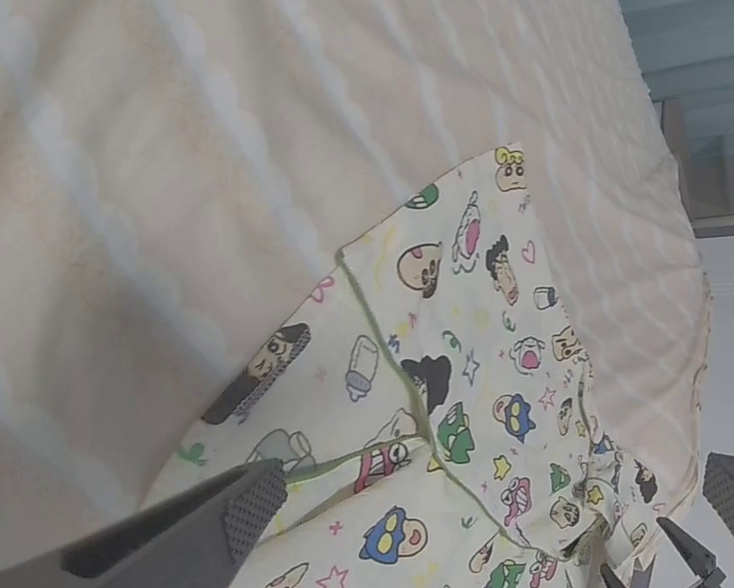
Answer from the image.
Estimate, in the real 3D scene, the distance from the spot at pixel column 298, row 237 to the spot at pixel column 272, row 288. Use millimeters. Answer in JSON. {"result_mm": 31}
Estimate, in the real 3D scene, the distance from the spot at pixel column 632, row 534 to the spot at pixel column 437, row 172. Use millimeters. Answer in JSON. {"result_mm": 539}
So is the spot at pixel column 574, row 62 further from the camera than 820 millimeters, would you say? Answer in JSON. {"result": false}
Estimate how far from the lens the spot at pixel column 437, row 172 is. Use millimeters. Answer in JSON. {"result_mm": 319}
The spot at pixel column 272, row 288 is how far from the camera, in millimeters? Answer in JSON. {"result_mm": 229}
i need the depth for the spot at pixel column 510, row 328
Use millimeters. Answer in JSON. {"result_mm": 384}
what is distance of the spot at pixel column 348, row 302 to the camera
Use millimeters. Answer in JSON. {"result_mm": 259}
